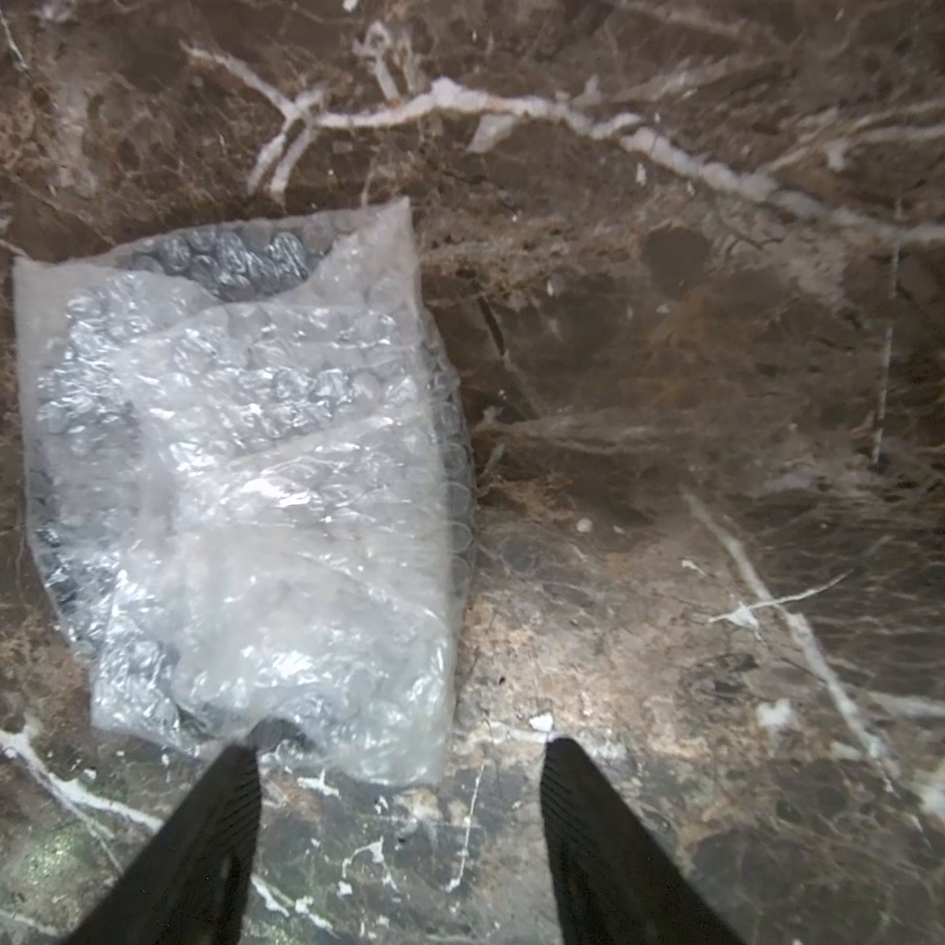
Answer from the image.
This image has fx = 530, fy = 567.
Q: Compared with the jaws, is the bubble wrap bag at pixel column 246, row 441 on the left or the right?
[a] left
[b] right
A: [a]
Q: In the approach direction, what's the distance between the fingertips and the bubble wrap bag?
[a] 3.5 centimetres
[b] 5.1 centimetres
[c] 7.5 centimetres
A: [c]
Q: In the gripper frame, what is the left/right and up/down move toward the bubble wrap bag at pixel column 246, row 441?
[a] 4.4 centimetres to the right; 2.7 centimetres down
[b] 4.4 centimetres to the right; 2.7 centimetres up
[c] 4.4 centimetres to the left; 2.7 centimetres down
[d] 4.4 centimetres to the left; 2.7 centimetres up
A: [d]
